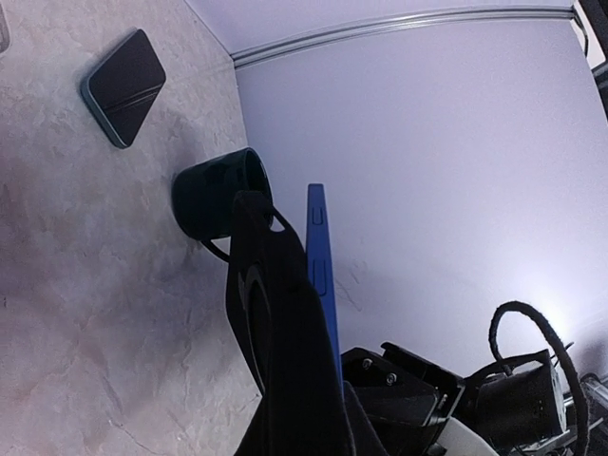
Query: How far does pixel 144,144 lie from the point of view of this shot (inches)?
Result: 11 inches
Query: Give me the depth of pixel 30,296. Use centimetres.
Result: 14 centimetres
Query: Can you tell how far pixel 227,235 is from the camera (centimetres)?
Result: 35 centimetres
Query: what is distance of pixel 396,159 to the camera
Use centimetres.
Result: 70 centimetres
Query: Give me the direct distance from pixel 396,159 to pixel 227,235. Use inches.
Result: 19 inches
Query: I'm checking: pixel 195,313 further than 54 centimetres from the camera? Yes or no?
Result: no
